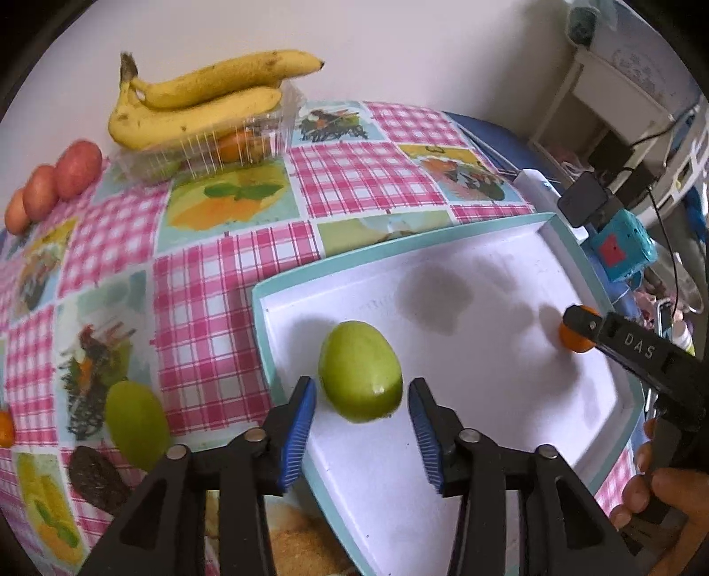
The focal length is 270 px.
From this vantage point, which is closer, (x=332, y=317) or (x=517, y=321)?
(x=332, y=317)

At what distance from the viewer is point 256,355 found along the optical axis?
5.91 inches

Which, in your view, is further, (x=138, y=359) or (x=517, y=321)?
(x=517, y=321)

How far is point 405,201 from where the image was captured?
0.212m

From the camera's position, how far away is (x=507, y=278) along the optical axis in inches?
7.89

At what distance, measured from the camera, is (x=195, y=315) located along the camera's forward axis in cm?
15.1

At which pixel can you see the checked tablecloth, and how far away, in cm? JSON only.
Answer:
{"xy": [212, 283], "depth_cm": 15.9}

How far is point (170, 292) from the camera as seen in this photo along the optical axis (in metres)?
0.151

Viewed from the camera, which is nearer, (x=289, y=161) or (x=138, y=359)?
(x=138, y=359)

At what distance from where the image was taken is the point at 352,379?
4.04 inches

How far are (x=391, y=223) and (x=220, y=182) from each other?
0.505 ft

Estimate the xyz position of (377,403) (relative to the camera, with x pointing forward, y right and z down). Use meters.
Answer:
(0.103, 0.007, 0.036)

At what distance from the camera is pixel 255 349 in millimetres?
151

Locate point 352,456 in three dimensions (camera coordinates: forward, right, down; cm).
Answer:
(13.2, -0.4, 7.8)

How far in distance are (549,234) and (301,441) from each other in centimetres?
29.4

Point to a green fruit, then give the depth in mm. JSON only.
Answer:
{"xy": [360, 370], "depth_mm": 104}

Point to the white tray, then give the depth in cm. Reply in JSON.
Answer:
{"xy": [487, 398], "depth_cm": 15.7}

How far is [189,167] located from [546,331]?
347 millimetres

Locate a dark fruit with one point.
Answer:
(95,480)

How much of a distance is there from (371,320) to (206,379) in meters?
0.106

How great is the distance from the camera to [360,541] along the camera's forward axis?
0.362 feet
